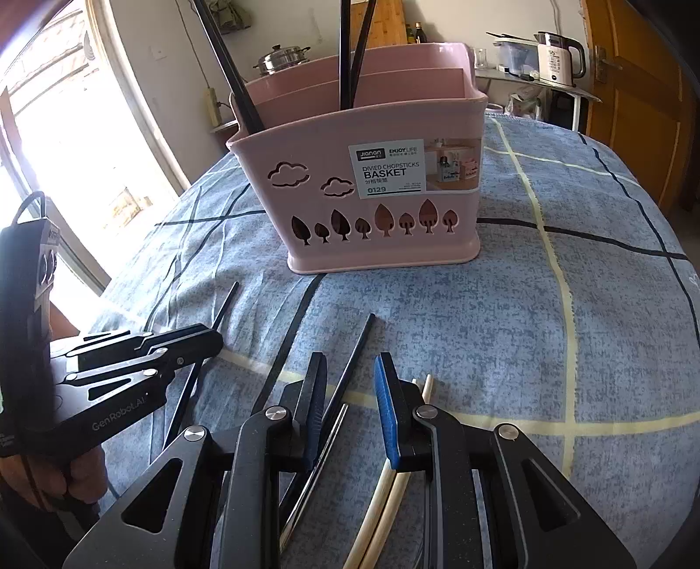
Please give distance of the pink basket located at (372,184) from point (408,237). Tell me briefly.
A string stretched from the pink basket located at (372,184) to point (408,237) would measure 4.6 cm.
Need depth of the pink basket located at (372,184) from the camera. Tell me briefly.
The distance from the camera to the pink basket located at (372,184) is 14.0 cm.
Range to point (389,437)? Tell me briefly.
From the lens, point (389,437) is about 7.5 cm away.
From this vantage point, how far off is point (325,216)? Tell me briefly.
The camera sees point (325,216) at a depth of 16.2 cm.
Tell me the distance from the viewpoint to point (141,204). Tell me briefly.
The distance between the lens and point (141,204) is 281.4 cm.
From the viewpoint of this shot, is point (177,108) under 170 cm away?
Yes.
